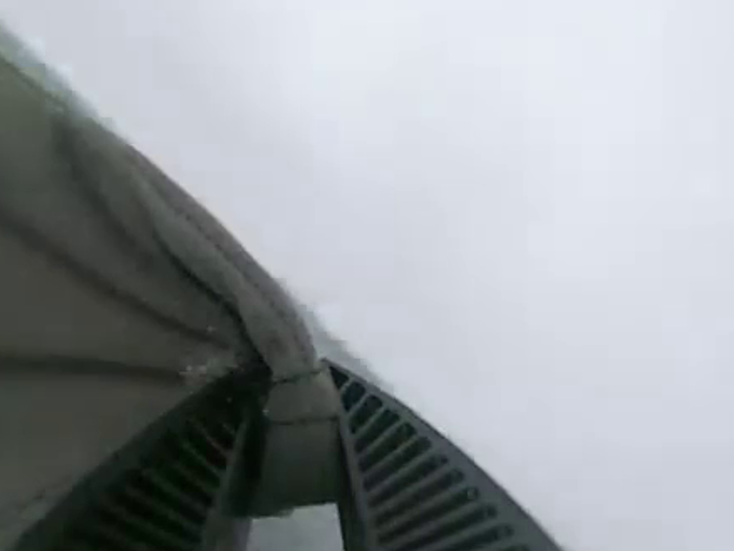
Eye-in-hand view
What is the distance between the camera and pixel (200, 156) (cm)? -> 52.9
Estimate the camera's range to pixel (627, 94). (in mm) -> 417
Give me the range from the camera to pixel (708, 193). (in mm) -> 434
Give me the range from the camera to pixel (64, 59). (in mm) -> 510
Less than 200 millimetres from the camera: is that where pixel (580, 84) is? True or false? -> false
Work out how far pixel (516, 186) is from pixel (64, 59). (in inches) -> 12.4
